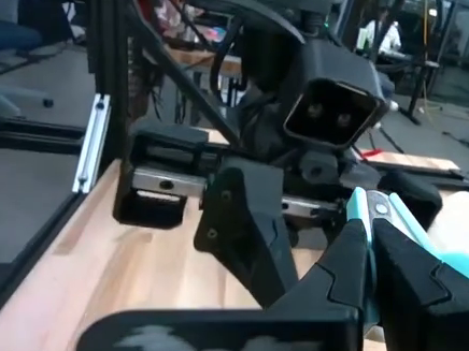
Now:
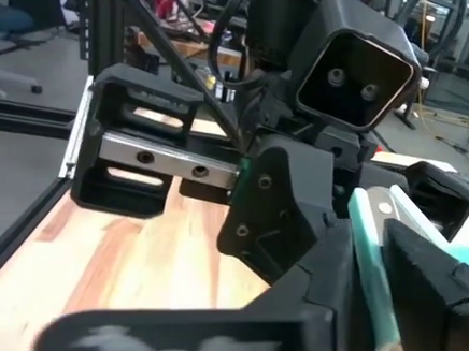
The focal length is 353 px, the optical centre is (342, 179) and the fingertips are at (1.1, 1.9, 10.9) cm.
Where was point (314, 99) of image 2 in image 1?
[299, 127]
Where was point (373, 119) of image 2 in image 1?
[350, 139]
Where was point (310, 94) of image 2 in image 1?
[295, 124]
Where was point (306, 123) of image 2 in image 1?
[291, 148]
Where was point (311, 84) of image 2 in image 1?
[295, 116]
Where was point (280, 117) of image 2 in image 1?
[271, 143]
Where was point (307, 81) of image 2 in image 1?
[291, 115]
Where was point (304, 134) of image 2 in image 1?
[291, 157]
